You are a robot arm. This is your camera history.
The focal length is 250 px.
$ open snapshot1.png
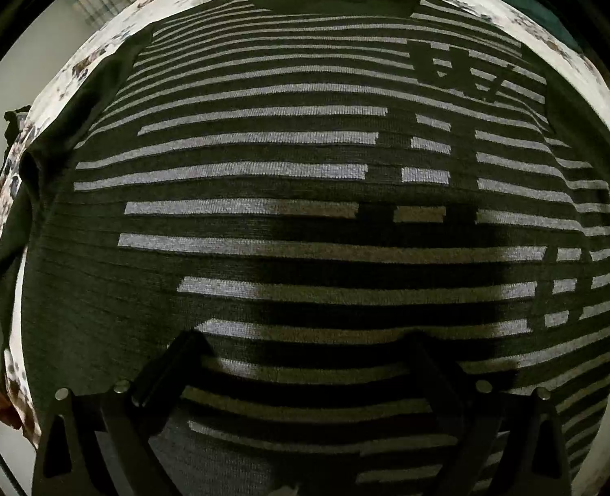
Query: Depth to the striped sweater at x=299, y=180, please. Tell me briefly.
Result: That's 11.3 cm.
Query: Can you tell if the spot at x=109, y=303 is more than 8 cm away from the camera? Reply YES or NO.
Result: YES
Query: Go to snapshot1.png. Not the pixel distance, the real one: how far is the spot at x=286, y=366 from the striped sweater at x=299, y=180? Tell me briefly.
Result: approx 8.3 cm
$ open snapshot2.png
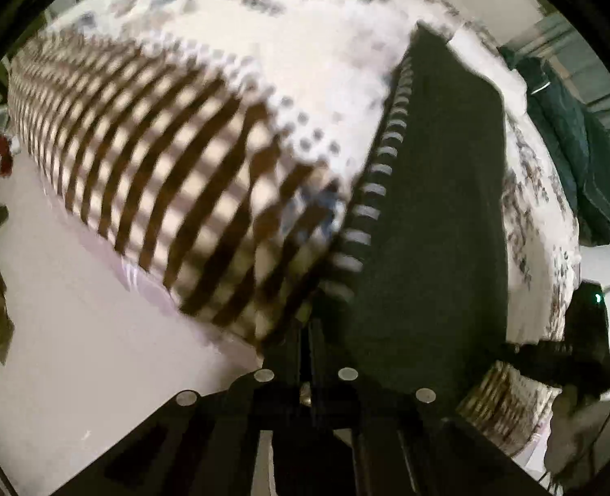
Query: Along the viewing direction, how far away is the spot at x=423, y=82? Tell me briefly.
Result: Depth: 23.9 cm.
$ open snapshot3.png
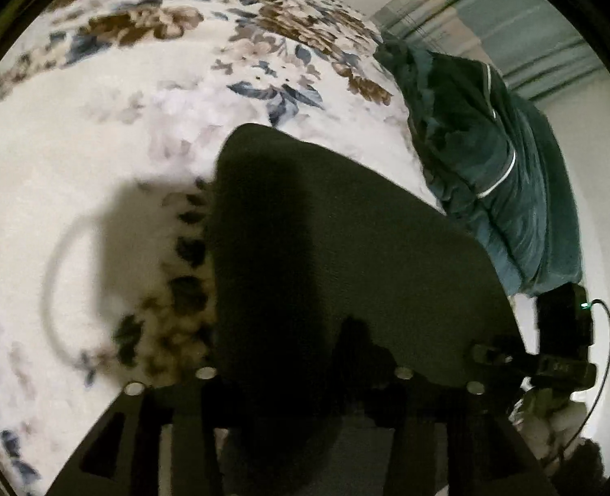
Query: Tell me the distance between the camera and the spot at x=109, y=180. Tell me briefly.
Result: Roughly 11.9 cm from the viewpoint.
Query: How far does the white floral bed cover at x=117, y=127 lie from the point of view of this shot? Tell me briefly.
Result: I'd say 12.6 cm.
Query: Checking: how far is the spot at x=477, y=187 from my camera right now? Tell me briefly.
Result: 31.4 cm or so.
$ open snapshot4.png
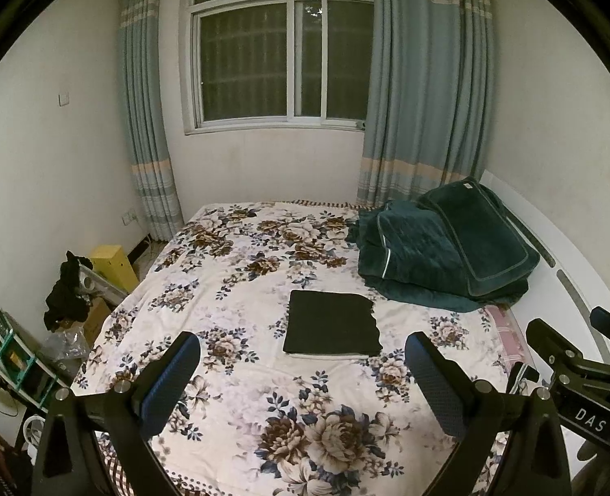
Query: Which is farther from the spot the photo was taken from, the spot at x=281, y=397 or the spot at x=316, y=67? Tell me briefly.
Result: the spot at x=316, y=67
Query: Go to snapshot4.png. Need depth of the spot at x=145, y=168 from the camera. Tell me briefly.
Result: Depth: 153.6 cm.
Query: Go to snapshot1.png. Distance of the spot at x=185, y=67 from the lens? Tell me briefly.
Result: Estimated at 15.3 cm.
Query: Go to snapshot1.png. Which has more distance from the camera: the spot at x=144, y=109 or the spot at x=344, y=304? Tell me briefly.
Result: the spot at x=144, y=109
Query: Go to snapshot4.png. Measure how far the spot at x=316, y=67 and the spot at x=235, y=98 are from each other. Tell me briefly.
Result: Straight line: 60.9 cm.
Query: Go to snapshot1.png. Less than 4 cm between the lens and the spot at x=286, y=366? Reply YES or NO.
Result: NO
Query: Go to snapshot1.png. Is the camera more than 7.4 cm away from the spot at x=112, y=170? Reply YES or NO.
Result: YES
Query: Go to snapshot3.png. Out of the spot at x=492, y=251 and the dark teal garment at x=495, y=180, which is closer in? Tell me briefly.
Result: The closer one is the dark teal garment at x=495, y=180.
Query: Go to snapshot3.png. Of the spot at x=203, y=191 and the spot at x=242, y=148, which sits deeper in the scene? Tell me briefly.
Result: The farther one is the spot at x=203, y=191.
